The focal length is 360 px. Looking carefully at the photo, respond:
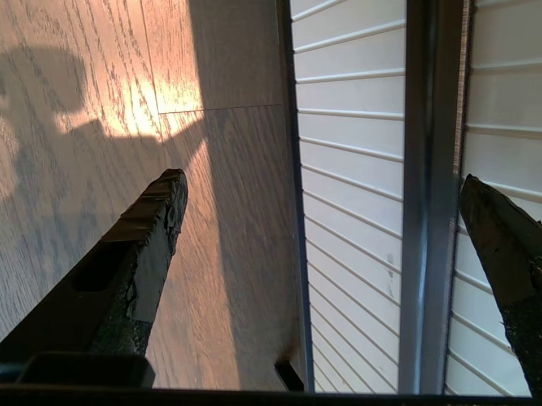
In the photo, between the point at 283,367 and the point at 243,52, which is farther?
the point at 283,367

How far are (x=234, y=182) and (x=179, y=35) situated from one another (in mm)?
150

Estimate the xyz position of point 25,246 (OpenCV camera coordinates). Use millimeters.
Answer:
(-217, 38, 330)

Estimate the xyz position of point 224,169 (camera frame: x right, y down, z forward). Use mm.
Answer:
(-48, -35, 382)

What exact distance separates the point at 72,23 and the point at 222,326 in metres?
0.336

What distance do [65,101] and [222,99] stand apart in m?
0.135

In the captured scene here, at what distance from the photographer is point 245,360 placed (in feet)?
1.498

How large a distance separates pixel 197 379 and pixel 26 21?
0.396 metres

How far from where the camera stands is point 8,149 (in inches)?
12.13

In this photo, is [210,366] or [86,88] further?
[210,366]

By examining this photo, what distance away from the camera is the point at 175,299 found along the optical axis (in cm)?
39.9

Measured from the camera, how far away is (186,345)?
1.373ft

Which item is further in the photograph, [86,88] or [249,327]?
[249,327]

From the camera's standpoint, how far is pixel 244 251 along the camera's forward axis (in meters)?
0.416

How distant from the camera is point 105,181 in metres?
0.342

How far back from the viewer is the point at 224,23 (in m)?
0.345

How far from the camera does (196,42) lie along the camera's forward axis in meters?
0.340

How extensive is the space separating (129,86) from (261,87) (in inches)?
4.97

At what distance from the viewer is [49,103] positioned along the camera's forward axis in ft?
1.018

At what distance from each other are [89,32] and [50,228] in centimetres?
17.3

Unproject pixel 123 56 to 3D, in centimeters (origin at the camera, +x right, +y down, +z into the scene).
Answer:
(-12.8, -12.8, 32.1)
